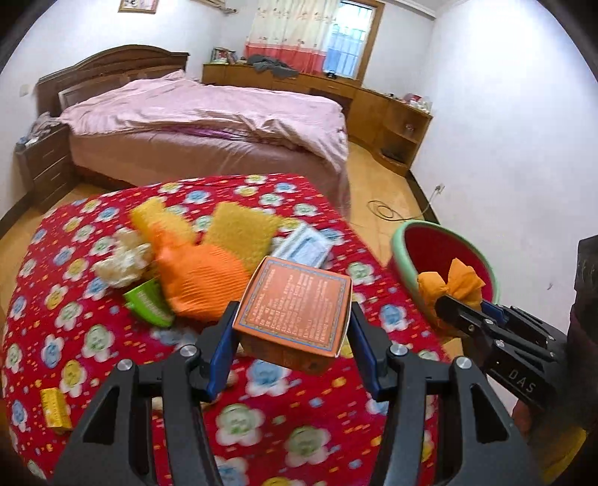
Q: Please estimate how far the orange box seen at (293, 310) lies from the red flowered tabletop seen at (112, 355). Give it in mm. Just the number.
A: 195
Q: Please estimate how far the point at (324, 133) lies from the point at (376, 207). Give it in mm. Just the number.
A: 953
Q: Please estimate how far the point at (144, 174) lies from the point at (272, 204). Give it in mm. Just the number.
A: 1016
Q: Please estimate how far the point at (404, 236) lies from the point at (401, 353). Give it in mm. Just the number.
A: 351
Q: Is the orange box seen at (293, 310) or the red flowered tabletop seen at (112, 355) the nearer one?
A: orange box
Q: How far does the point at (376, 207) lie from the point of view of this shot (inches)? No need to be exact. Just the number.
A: 65
